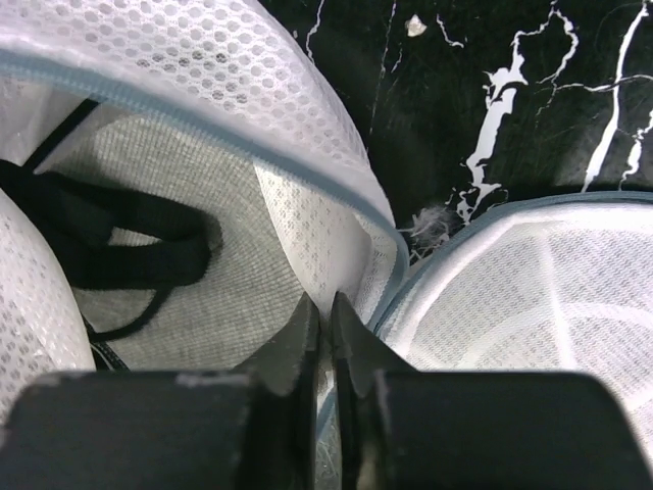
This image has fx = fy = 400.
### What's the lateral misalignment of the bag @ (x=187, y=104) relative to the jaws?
3.0 centimeters to the left, roughly.

